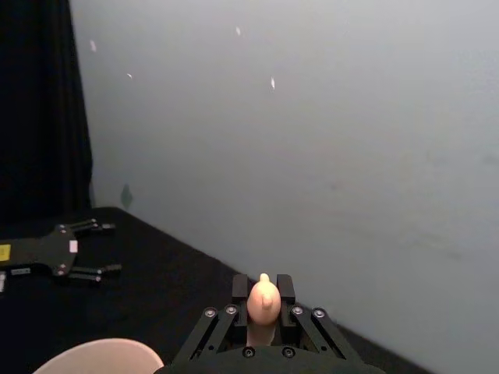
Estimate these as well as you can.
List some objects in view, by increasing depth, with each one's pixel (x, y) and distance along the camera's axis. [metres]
1. white bowl: [113, 355], 0.324 m
2. black curtain: [46, 160], 0.915 m

